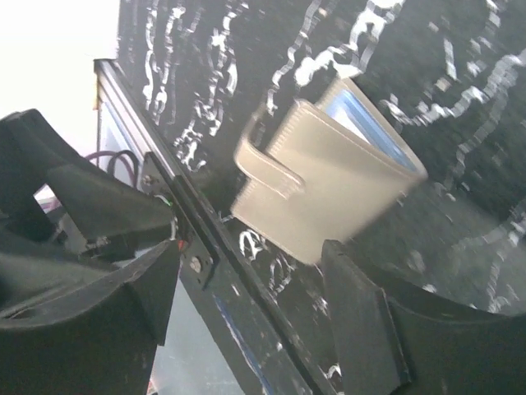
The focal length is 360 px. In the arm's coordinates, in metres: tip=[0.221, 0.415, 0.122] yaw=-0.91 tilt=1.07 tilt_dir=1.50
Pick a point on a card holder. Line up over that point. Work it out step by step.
Card holder: at (337, 166)
Going straight down, the gripper lands at: (380, 209)
Offset right in the image: about -0.015 m
Offset up in the image: about 0.025 m
Image right, in the arm's axes = (cos(yaw), sin(yaw)) = (cos(-0.91), sin(-0.91)) = (0.614, -0.790)
Image up, in the arm's axes = (-sin(yaw), cos(yaw)) = (0.790, 0.614)
Move = offset right * image right + offset up * image up = -0.015 * (0.614, -0.790) + 0.025 * (0.790, 0.614) = (0.011, 0.027) m
Target = tip + move = (0.221, 0.415) + (0.011, 0.027) = (0.232, 0.442) m
Length of the move = sqrt(0.011^2 + 0.027^2) = 0.029 m
Already lined up (within 0.02 m)? 0.029 >= 0.02, so no
